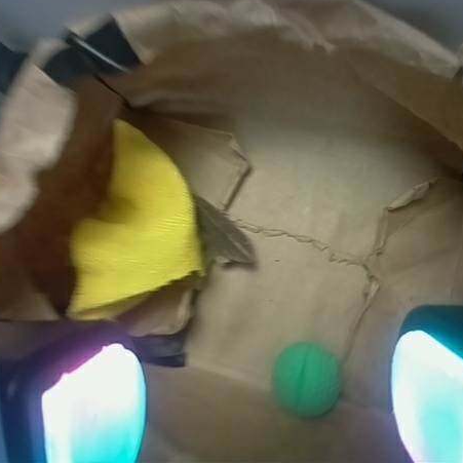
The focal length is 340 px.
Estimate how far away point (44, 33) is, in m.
0.262
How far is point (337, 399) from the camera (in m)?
0.187
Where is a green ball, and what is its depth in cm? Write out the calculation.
Location: (308, 379)
Edge pixels: (306, 342), (306, 417)
Span in pixels = 417 − 342 = 75 px
Real span ≈ 4.0 cm
Depth = focal length × real span ÷ span in pixels = 340 × 4.0 ÷ 75 = 18.1 cm
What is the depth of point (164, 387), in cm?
19.9
